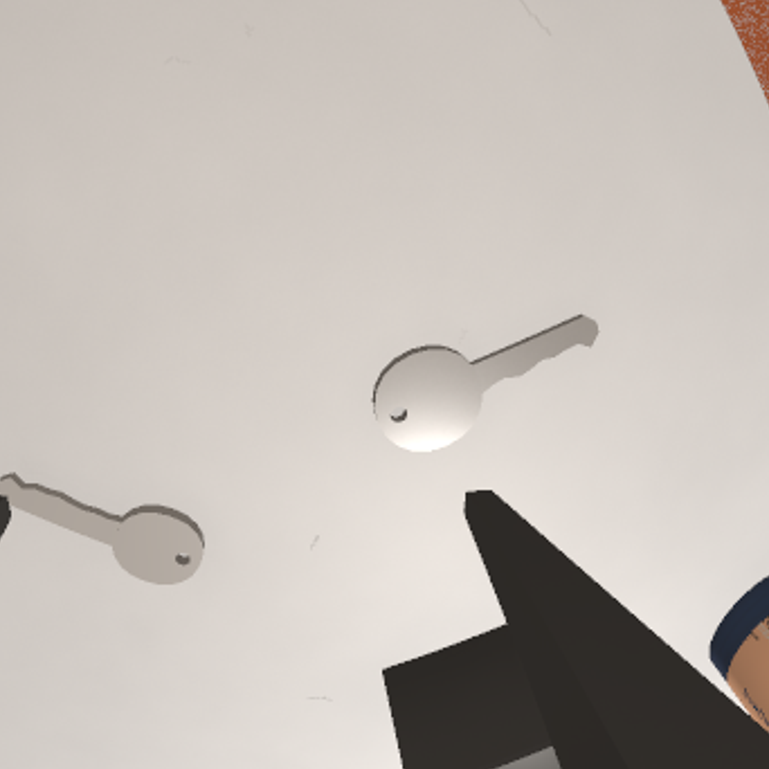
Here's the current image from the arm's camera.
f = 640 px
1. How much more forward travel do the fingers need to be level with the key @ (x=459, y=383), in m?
0.033
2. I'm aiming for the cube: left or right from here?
right
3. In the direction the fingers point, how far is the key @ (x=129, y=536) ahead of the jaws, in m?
0.031
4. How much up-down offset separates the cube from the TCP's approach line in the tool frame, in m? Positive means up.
-0.078
